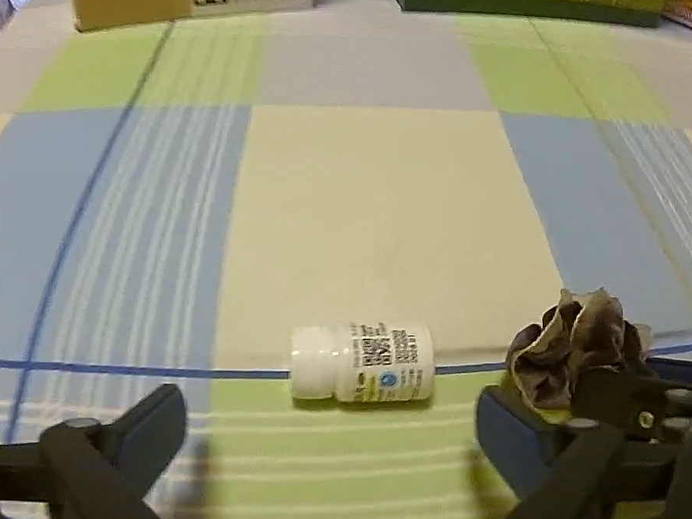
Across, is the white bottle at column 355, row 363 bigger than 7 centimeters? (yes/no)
No.

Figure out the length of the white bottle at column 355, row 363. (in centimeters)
About 4.6 centimeters.

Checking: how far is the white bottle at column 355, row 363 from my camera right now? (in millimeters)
That's 183 millimeters.

